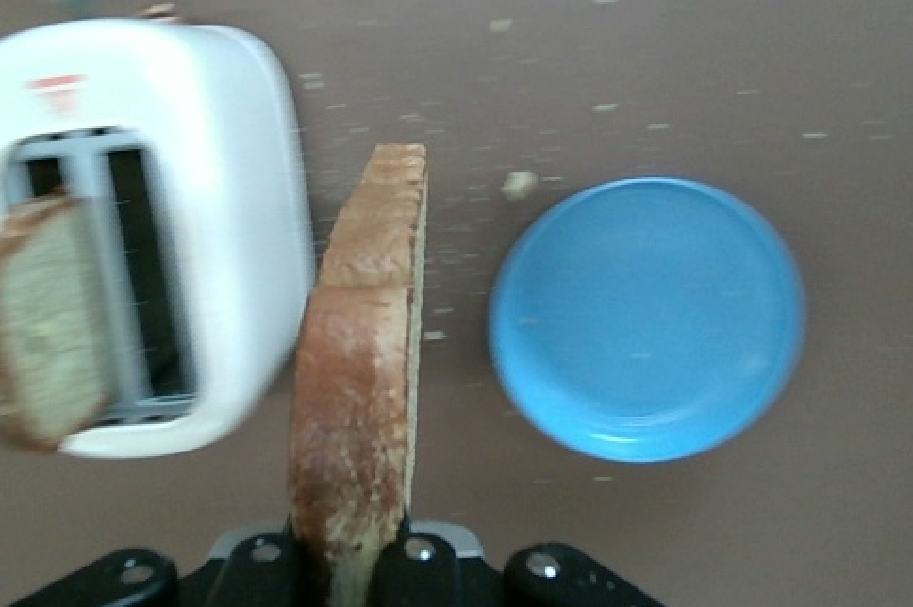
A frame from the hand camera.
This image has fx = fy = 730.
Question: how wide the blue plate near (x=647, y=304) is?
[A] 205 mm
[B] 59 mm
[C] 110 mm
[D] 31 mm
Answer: A

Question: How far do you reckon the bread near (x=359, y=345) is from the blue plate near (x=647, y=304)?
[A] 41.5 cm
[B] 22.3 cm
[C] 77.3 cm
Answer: A

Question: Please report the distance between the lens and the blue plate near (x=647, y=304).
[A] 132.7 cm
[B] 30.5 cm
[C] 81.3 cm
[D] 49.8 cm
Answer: D

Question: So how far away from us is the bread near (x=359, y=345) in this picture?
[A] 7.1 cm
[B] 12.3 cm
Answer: B

